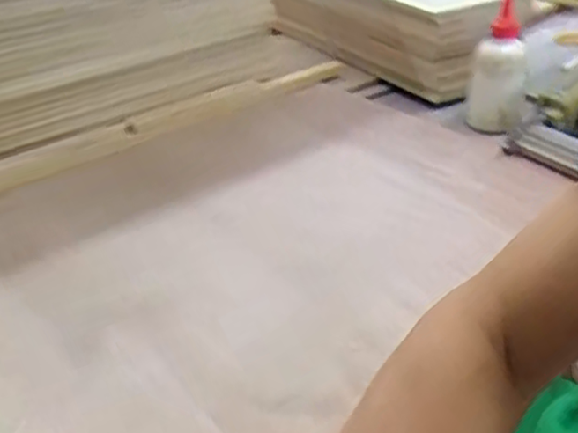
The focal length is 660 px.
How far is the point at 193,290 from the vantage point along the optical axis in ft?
1.72

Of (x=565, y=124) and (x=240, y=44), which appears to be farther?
(x=240, y=44)

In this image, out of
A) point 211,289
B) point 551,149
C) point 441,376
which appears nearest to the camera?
point 441,376

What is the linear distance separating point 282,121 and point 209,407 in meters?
0.52

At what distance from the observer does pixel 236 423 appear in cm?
39.5

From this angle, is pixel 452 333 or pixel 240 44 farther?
pixel 240 44

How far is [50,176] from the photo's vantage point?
700mm

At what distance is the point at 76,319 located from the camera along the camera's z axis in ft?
1.58

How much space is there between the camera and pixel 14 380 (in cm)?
43.1

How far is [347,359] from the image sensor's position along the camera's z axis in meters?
0.45

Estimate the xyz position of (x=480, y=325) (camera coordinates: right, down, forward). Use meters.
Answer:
(0.086, 0.049, 0.291)

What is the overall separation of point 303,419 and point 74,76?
49.5 centimetres

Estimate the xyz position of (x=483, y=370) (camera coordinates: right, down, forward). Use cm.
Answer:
(8.5, 6.8, 28.5)

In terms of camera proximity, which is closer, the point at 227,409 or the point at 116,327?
the point at 227,409

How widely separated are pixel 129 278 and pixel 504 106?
470mm

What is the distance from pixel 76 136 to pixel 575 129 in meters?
0.53

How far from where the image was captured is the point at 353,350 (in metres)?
0.45

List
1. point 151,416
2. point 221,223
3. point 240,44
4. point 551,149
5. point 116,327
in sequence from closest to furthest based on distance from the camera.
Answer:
1. point 151,416
2. point 116,327
3. point 221,223
4. point 551,149
5. point 240,44

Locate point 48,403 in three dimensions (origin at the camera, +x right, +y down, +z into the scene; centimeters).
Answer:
(-15.3, 11.9, 41.6)

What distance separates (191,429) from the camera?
0.39 metres

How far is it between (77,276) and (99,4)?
1.088ft

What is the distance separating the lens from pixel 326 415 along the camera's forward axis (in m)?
0.40

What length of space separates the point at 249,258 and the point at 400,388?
11.69 inches
